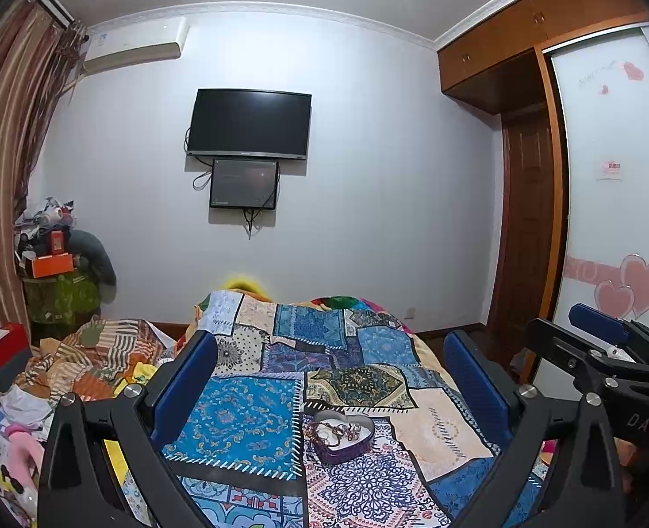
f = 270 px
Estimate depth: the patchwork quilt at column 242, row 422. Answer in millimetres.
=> 380
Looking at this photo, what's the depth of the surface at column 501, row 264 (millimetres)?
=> 1959
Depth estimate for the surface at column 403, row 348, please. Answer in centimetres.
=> 88.5
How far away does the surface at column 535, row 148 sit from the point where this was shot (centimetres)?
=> 149.8
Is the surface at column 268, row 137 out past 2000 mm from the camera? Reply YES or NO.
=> NO
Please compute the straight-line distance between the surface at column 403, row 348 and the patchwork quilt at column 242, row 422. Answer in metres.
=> 0.652
